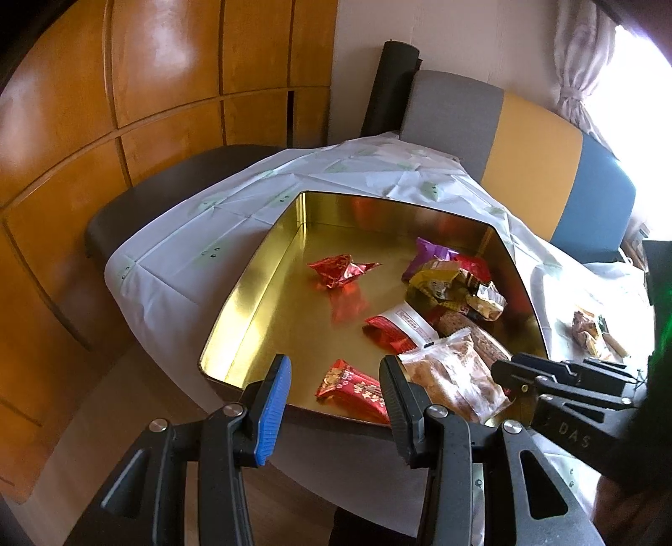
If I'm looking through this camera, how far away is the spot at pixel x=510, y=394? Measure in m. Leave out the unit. 0.171
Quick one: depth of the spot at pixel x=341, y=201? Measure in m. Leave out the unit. 0.332
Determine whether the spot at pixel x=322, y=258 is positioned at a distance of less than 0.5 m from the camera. Yes.
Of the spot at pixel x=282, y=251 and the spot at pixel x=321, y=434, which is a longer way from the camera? spot at pixel x=282, y=251
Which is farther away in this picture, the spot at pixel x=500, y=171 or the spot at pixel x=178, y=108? spot at pixel x=500, y=171
